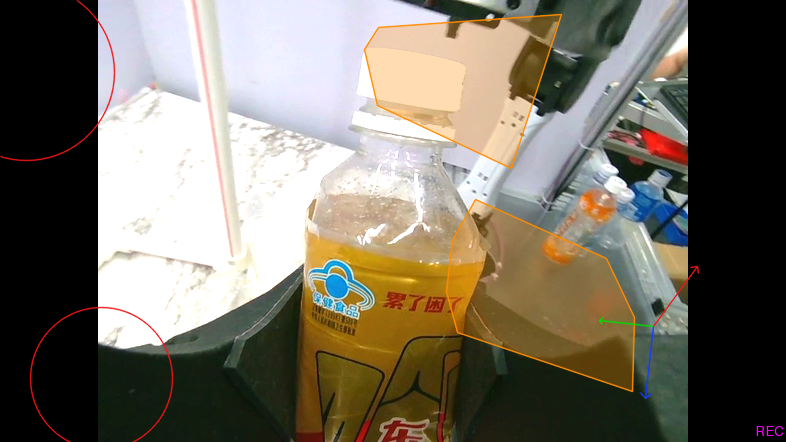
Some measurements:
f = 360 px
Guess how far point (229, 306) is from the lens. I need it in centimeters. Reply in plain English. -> It's roughly 54.8 cm from the lens.
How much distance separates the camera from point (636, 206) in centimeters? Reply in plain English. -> Point (636, 206) sits about 76.8 cm away.
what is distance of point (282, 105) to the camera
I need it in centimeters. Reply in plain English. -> Roughly 89.8 cm.
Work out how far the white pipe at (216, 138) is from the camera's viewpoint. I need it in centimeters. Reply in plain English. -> Somewhere near 39.8 cm.
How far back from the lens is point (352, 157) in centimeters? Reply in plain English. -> Approximately 10.6 cm.
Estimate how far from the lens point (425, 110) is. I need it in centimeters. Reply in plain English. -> I'd estimate 9.6 cm.
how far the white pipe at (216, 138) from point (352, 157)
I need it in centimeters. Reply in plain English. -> About 35.5 cm.
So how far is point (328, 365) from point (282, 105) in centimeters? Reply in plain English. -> I'd say 90.6 cm.
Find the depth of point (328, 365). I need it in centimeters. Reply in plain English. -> Close to 9.9 cm.
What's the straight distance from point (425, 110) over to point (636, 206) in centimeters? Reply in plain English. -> Looks like 84.3 cm.
